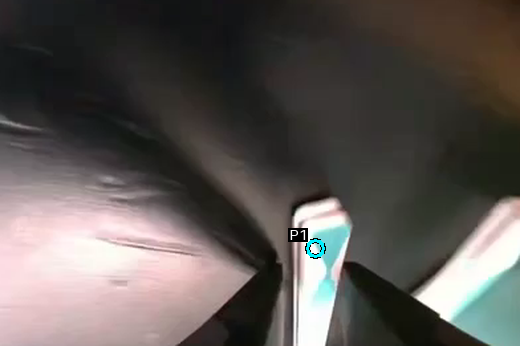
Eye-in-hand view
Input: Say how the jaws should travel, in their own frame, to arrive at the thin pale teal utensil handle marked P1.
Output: right: 1 mm, up: 11 mm and back: 5 mm
